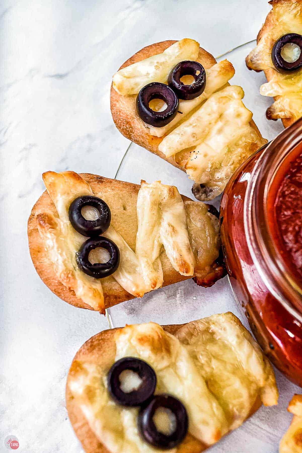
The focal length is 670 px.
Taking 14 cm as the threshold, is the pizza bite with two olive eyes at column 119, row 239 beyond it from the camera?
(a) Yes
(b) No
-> a
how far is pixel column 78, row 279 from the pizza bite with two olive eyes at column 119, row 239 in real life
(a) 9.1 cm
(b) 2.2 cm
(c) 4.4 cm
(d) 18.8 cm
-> b
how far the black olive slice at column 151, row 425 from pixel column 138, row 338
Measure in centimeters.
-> 2.9 cm
